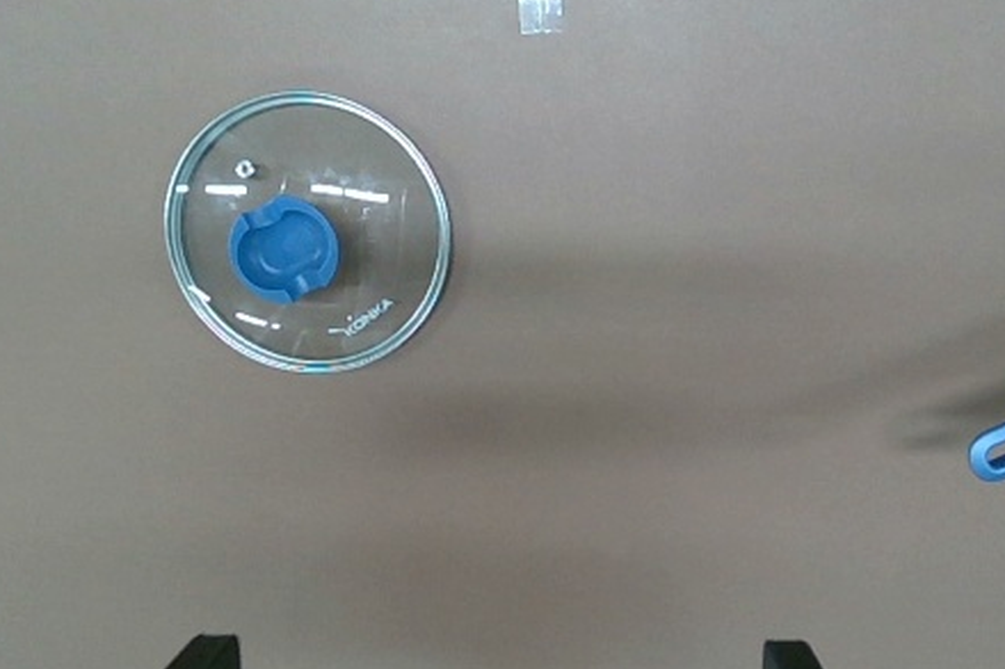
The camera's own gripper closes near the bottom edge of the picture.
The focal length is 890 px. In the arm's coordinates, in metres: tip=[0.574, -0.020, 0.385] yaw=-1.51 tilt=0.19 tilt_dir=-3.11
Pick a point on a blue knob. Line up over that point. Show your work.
Blue knob: pixel (284, 243)
Going straight down, the gripper lands at: (548, 245)
Error right in the picture ≈ -0.146 m
Error up in the picture ≈ 0.013 m
Picture right, in the arm's axes = (cos(yaw), sin(yaw)) = (cos(-1.51), sin(-1.51)) = (0.061, -0.998)
Picture up, in the arm's axes = (-sin(yaw), cos(yaw)) = (0.998, 0.061)
Move = error right · picture right + error up · picture up = -0.146 · (0.061, -0.998) + 0.013 · (0.998, 0.061) = (0.004, 0.147) m
Goal = tip + move = (0.574, -0.020) + (0.004, 0.147) = (0.578, 0.127) m
Distance to move = √(0.004² + 0.147²) = 0.147 m
Lined up before moving (within 0.02 m)? 0.147 ≥ 0.02, so no
